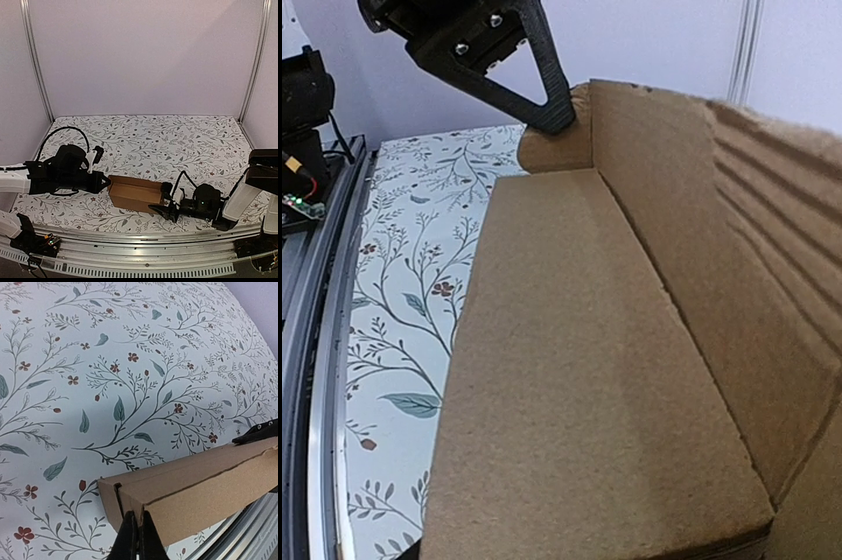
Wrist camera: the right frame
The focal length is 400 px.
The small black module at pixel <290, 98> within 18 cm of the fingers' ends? No.
